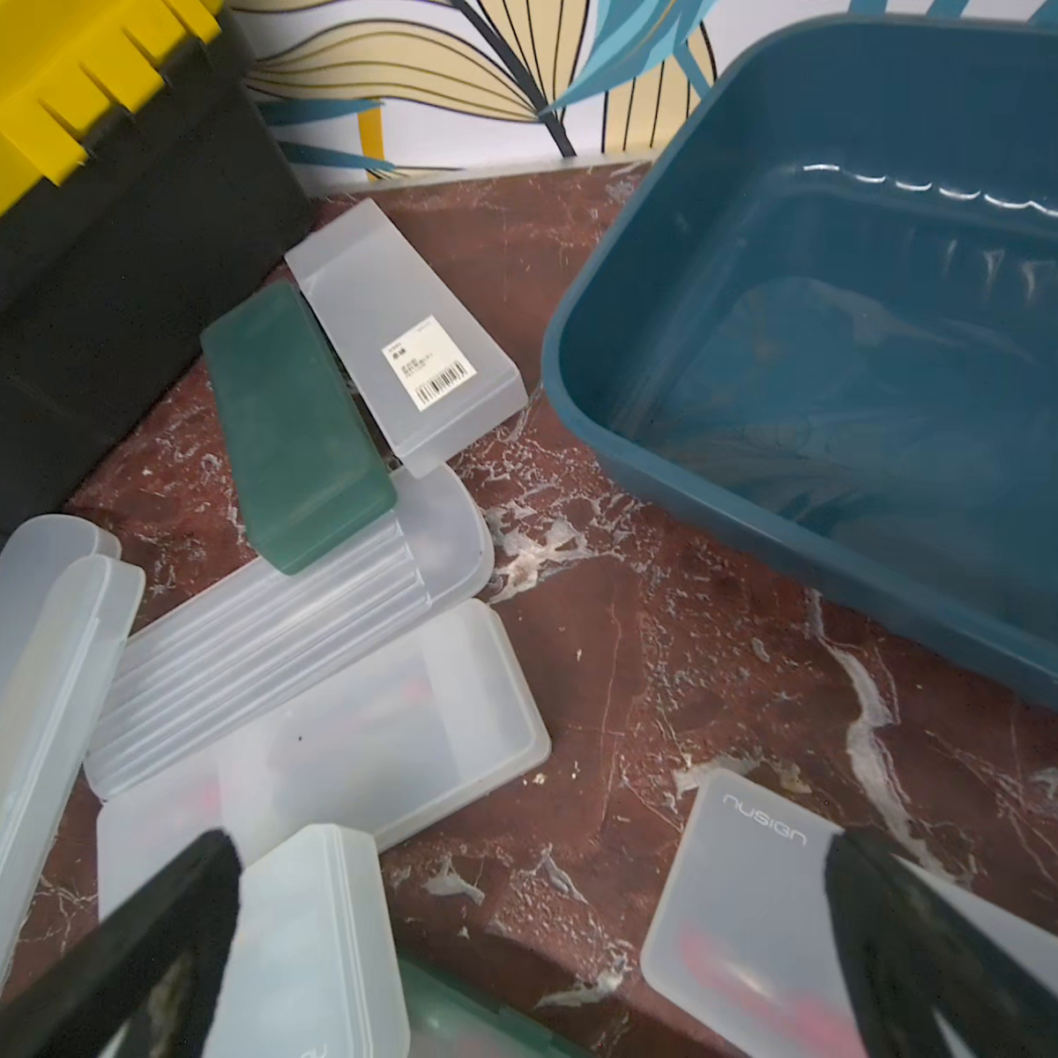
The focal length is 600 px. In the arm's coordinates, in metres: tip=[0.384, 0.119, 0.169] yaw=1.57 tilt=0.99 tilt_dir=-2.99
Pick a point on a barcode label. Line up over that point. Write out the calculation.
Barcode label: pixel (406, 338)
Where the gripper would land: (623, 870)
Offset right in the picture ≈ -0.092 m
Offset up in the picture ≈ 0.231 m
Picture right, in the arm's axes = (cos(yaw), sin(yaw)) = (cos(1.57), sin(1.57)) = (0.001, 1.000)
Picture up, in the arm's axes = (-sin(yaw), cos(yaw)) = (-1.000, 0.001)
Move = offset right × picture right + offset up × picture up = -0.092 × (0.001, 1.000) + 0.231 × (-1.000, 0.001) = (-0.231, -0.092) m
Target = tip + move = (0.384, 0.119) + (-0.231, -0.092) = (0.153, 0.027) m
Distance to move = √((-0.231)² + (-0.092)²) = 0.249 m
Lined up before moving (within 0.02 m)? 0.249 ≥ 0.02, so no
